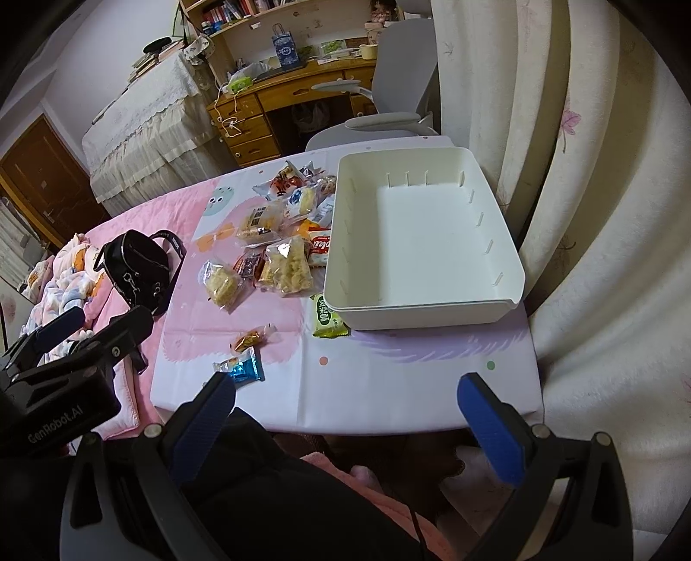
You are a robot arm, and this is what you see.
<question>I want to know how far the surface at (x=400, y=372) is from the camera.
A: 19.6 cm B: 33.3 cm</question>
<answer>B</answer>
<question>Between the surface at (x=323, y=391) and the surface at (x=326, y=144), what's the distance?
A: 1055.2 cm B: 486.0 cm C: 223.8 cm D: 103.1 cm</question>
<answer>D</answer>
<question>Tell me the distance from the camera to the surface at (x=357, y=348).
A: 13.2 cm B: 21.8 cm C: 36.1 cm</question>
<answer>C</answer>
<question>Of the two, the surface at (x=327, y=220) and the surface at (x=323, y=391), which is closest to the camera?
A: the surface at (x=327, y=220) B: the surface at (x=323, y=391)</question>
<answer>B</answer>
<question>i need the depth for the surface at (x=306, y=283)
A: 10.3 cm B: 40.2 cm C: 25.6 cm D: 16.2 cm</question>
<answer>B</answer>
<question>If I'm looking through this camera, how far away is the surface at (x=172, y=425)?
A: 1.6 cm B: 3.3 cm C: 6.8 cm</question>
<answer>C</answer>
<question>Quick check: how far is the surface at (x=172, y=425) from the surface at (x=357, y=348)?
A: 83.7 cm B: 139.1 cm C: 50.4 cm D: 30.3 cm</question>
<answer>D</answer>
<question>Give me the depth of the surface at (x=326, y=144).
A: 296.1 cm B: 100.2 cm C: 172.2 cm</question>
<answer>B</answer>
